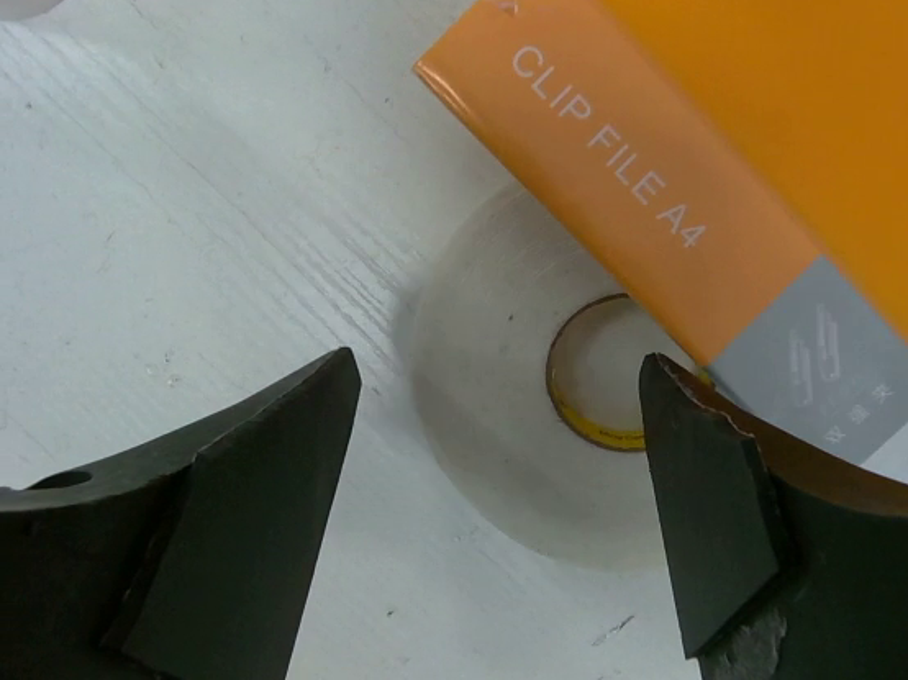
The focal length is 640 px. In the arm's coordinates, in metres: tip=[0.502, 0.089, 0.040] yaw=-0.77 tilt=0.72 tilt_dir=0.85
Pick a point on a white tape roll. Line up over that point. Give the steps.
White tape roll: pixel (569, 498)
Where the gripper would land: (504, 348)
Error right in the picture ≈ 0.018 m
Error up in the picture ≈ -0.043 m
Picture right, in the arm's axes = (cos(yaw), sin(yaw)) = (cos(-0.77), sin(-0.77)) = (0.718, -0.696)
Picture up, in the arm's axes = (-sin(yaw), cos(yaw)) = (0.696, 0.718)
Move = error right · picture right + error up · picture up = 0.018 · (0.718, -0.696) + (-0.043) · (0.696, 0.718) = (-0.017, -0.043) m
Goal = tip + move = (0.502, 0.089) + (-0.017, -0.043) = (0.485, 0.046) m
Length of the move = √((-0.017)² + (-0.043)²) = 0.046 m
Lined up to begin with (within 0.02 m)? 0.046 ≥ 0.02, so no
